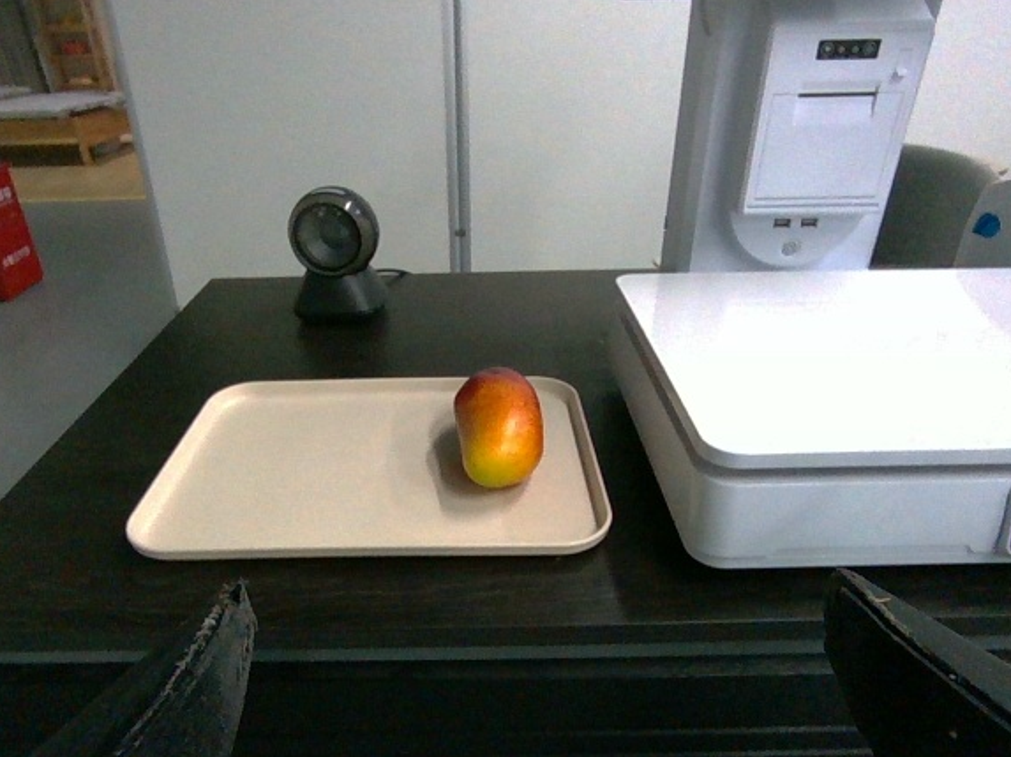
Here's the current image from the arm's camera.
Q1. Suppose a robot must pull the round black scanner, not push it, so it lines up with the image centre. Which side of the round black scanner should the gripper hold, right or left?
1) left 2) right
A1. 2

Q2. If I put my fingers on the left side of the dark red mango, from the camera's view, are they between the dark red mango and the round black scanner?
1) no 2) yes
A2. 2

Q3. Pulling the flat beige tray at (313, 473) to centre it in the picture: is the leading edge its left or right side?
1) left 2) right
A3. 2

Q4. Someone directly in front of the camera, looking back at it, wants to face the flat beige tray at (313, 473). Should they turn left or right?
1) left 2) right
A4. 2

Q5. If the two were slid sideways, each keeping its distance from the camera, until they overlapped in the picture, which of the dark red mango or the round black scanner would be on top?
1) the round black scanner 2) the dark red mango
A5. 2

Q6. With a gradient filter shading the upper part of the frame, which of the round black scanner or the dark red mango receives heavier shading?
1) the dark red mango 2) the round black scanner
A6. 2

